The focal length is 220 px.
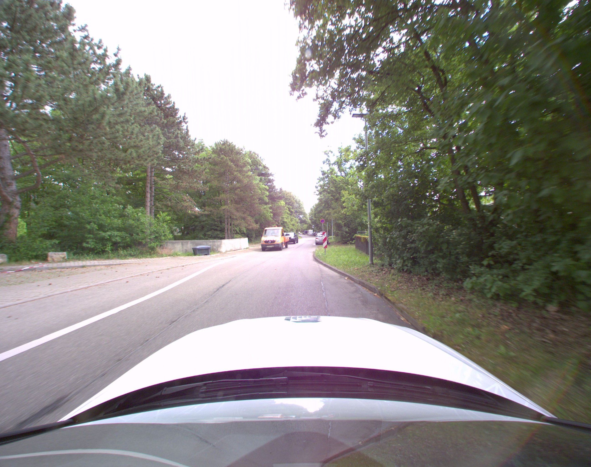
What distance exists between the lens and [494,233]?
4.56 metres

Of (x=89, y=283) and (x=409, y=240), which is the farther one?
(x=89, y=283)

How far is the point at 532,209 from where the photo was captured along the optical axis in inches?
108

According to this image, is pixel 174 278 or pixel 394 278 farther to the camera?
pixel 174 278

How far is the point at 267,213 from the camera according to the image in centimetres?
3367

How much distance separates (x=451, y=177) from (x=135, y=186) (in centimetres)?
3290

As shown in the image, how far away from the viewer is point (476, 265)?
183 inches

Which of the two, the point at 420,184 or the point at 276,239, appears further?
the point at 276,239

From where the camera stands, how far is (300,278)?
7481 millimetres

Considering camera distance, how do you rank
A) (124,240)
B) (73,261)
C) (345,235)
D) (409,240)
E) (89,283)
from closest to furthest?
(409,240) → (89,283) → (73,261) → (124,240) → (345,235)

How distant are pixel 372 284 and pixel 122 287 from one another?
757 cm

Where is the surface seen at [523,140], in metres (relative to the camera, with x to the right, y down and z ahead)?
(2.27, -0.92, 2.24)

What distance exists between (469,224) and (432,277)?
1550 millimetres

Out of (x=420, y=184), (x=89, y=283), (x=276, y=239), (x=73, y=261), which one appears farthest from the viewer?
(x=276, y=239)

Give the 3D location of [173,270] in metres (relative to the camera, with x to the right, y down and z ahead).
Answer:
(-5.75, 1.74, 10.10)

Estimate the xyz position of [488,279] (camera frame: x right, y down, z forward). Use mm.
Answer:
(3109, 771, 3646)

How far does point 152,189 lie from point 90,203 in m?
10.3

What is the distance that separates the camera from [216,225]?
2846 centimetres

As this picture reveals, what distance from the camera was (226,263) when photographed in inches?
478

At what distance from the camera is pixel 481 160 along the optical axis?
259cm

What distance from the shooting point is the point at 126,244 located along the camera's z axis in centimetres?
1426

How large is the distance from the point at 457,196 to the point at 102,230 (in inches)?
704

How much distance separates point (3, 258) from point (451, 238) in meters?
17.9
